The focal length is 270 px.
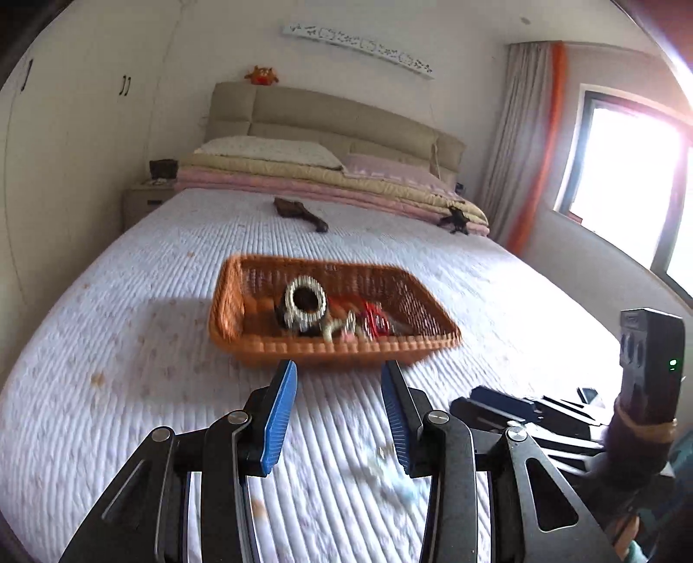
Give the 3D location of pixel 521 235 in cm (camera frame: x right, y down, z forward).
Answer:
(144.7, -48.6, 175.0)

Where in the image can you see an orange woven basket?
[243,303]

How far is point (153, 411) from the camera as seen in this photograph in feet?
0.619

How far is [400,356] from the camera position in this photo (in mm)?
299

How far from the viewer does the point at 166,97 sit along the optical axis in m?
1.163

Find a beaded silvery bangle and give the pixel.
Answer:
[306, 301]

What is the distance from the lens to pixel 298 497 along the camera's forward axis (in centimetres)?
16.6

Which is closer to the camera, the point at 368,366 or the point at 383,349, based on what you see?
the point at 383,349

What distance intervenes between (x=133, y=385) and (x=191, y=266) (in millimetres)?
269

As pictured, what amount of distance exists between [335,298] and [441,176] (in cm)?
187.0

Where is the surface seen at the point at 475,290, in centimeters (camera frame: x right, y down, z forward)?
(35.0, -1.5, 63.4)

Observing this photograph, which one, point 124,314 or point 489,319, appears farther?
point 489,319

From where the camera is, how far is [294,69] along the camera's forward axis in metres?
1.314

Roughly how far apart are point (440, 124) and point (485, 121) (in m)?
0.515

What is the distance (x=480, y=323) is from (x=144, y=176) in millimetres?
2132

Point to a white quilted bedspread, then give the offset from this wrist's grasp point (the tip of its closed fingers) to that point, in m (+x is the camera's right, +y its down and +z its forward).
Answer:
[130, 303], offset (-0.299, -0.024, 0.165)

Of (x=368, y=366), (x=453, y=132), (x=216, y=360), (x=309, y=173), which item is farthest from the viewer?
(x=453, y=132)

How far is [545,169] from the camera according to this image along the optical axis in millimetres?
1441

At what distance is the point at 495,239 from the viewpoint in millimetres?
1979

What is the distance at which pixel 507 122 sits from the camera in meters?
1.654
